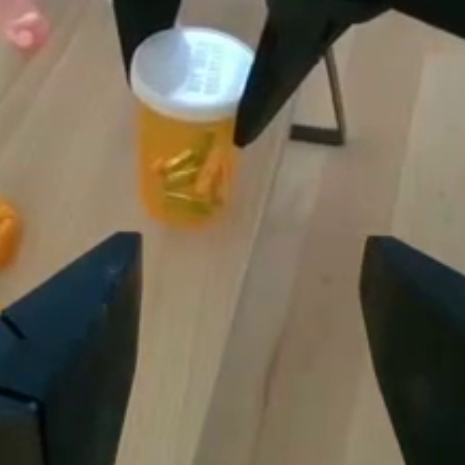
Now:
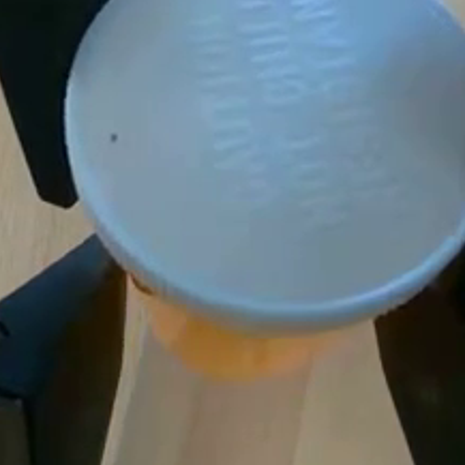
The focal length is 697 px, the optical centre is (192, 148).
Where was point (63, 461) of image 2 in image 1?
on the gripper
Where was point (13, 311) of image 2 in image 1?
on the gripper
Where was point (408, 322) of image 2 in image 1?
on the gripper
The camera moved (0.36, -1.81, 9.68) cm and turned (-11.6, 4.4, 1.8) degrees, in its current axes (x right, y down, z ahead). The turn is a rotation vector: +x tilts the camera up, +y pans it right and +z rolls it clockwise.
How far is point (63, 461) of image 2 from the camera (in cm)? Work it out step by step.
In image 1: it moves with the camera, so can't triangulate
Estimated depth: about 6.9 cm
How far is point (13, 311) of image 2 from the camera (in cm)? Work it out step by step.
In image 1: it moves with the camera, so can't triangulate
Estimated depth: about 7.7 cm
